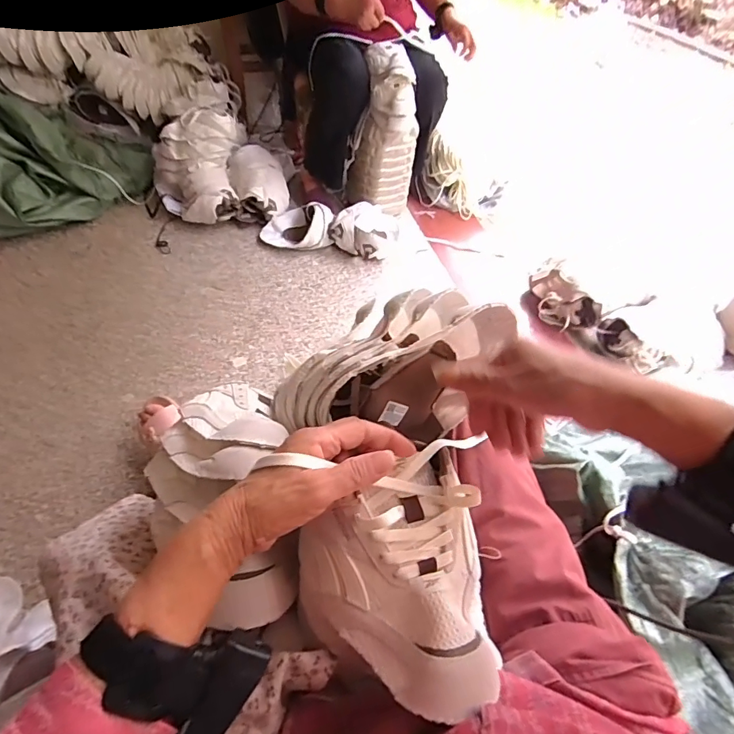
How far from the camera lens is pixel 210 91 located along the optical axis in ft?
4.930

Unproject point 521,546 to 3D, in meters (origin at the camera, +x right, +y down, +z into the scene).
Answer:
(0.140, 0.163, 0.405)

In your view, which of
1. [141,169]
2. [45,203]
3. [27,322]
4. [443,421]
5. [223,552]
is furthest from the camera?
[141,169]

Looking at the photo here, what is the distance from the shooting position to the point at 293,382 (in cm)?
47.5

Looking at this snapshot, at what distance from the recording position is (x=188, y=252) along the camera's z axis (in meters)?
1.312

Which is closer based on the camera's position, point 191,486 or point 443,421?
point 191,486

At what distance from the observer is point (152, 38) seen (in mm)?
1611

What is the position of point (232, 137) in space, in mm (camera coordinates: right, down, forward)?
(-409, -694, 1354)

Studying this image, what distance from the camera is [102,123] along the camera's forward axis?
5.152 feet

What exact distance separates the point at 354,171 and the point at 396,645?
1.377 metres

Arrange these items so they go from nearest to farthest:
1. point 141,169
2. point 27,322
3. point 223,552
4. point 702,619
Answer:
point 223,552 < point 702,619 < point 27,322 < point 141,169

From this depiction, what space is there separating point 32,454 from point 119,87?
124.1 cm

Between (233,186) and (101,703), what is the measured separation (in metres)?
1.412

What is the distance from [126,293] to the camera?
3.865 feet

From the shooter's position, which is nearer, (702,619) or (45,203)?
(702,619)

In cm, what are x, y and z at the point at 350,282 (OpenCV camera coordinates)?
(-4.8, -24.0, 127.5)

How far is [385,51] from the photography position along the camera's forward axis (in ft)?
3.915

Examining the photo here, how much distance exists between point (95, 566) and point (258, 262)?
1.019m

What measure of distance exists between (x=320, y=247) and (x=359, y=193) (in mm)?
247

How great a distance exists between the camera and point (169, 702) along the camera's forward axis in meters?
0.242

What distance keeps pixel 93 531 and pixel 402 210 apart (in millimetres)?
1309

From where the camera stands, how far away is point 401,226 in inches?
57.30
